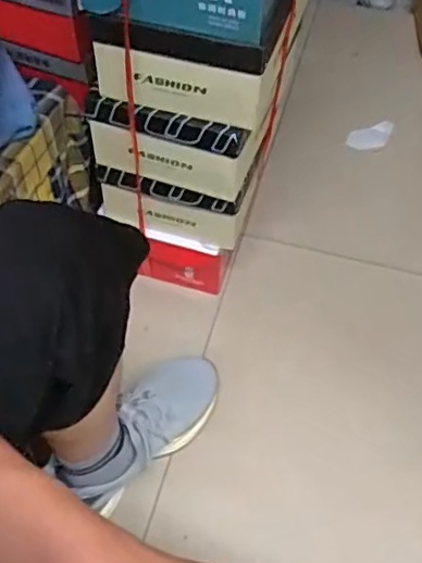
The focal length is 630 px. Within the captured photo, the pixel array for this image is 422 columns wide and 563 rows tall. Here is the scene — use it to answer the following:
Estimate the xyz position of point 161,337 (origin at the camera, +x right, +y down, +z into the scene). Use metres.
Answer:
(-0.079, 0.087, 1.019)

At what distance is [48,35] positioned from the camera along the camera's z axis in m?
0.853

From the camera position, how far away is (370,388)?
37.46 inches

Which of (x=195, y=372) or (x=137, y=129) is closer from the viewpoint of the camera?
(x=137, y=129)

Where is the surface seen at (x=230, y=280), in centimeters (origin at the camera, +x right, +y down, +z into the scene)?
(3.1, -0.3, 105.5)

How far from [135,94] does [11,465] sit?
0.560m

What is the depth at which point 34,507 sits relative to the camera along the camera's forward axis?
0.281m

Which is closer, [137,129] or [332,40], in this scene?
[137,129]

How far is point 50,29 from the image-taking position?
2.763ft

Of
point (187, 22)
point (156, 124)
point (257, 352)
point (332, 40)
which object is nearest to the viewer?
point (187, 22)

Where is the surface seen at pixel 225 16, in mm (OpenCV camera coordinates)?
(16, -281, 642)

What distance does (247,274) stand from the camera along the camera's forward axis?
1.073 meters

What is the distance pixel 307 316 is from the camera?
1020mm

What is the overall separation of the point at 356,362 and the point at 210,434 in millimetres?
247

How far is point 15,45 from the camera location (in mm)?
889

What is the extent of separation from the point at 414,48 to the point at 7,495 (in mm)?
1341

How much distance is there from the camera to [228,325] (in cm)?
100.6

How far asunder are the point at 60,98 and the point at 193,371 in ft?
1.381

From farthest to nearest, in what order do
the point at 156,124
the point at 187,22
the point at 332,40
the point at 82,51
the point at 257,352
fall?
the point at 332,40, the point at 257,352, the point at 82,51, the point at 156,124, the point at 187,22

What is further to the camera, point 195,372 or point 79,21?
point 195,372

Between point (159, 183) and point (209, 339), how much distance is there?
26.2 centimetres

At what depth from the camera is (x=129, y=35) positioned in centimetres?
69.4

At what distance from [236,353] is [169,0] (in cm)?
53.5
